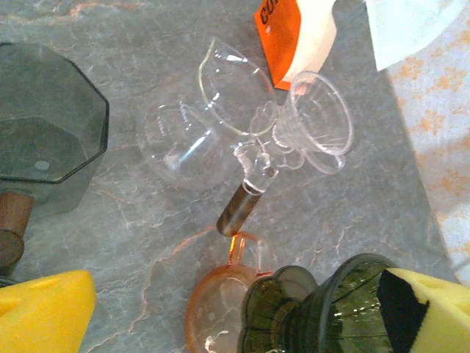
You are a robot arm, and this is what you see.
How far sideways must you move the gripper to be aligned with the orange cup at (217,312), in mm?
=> Left: 17 millimetres.
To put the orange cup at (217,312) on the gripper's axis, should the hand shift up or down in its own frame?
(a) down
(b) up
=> (a)
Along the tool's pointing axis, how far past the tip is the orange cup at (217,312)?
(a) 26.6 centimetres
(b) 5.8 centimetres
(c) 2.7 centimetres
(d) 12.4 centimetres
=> (d)
